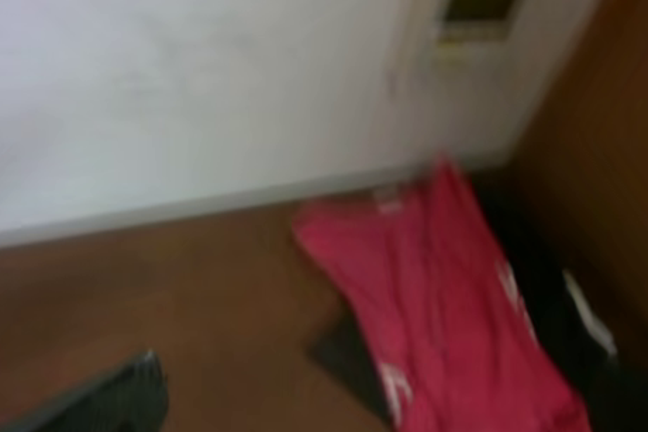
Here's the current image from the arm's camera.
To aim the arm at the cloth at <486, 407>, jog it 9 cm right and 24 cm down.
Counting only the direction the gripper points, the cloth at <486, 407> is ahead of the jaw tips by 20 cm.
